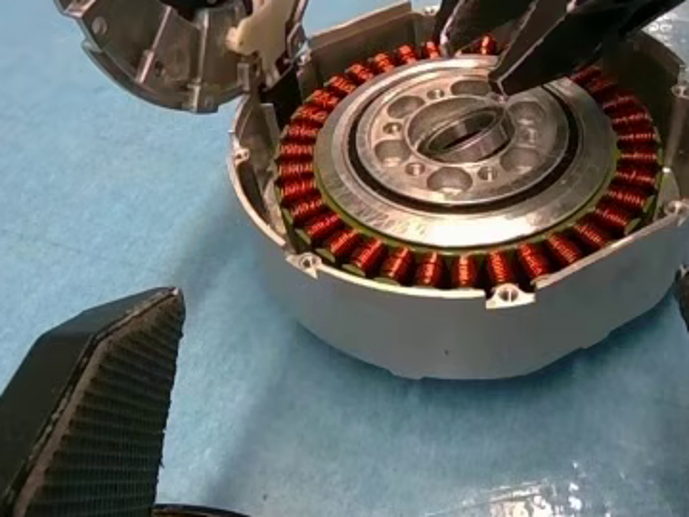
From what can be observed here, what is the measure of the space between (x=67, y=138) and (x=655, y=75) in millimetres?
156

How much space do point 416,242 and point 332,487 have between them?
0.152 feet

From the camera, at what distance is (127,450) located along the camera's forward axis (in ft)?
0.284

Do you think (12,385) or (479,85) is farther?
(479,85)

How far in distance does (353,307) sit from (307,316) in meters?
0.016

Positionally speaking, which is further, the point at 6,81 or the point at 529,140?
the point at 6,81

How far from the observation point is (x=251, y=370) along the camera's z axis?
15.5 cm

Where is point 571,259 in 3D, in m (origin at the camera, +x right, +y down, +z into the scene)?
(0.039, 0.000, 0.128)

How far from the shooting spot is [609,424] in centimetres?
13.8

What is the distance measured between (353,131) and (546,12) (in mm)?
48

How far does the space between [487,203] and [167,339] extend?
65 mm

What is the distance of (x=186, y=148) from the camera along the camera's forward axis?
8.03 inches

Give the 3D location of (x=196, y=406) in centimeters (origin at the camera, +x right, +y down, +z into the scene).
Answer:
(-2.9, 3.0, 15.2)

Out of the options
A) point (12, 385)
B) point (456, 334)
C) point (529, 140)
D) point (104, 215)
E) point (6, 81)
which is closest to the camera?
point (12, 385)

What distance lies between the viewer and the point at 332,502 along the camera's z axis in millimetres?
136

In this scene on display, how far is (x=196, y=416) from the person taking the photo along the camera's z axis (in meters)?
0.150

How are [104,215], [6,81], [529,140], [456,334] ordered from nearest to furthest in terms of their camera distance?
[456,334], [529,140], [104,215], [6,81]

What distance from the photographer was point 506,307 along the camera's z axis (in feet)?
0.389

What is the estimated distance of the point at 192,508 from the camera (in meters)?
0.123

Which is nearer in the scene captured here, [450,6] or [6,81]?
[450,6]

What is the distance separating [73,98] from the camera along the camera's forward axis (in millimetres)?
226

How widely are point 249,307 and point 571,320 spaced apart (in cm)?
7.1

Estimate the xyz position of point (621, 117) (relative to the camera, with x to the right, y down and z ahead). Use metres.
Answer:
(0.057, -0.029, 0.152)
